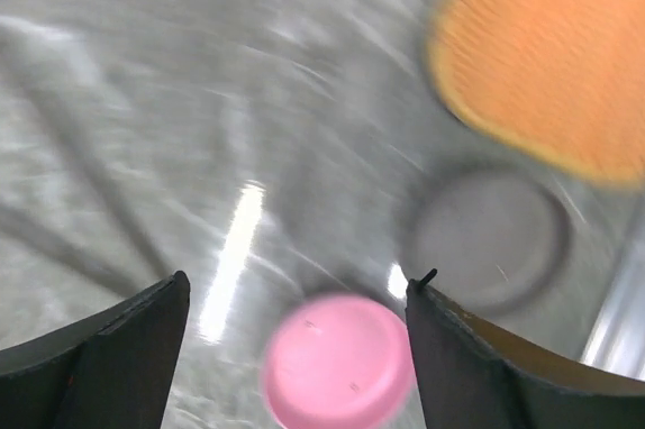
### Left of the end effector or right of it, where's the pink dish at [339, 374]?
Right.

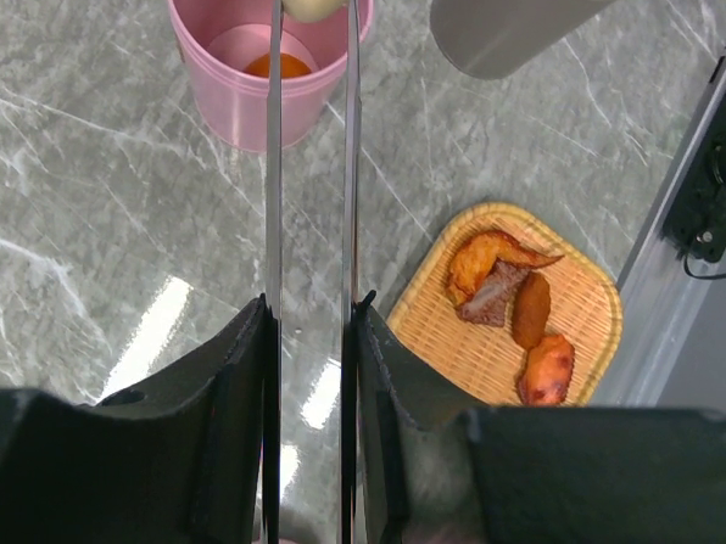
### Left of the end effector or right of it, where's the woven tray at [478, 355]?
Right.

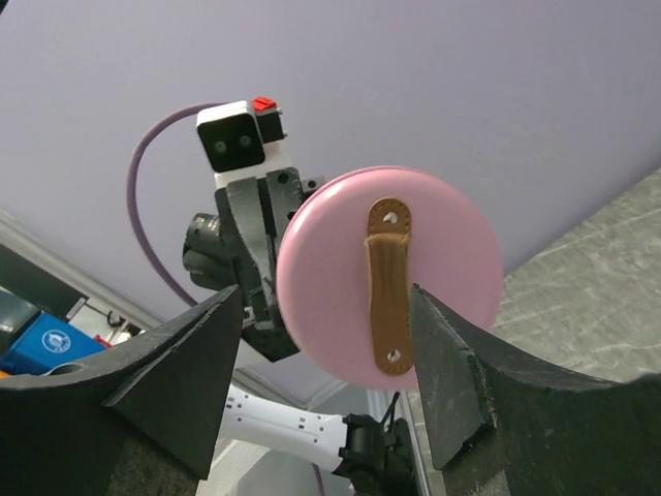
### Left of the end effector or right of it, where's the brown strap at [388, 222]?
Right.

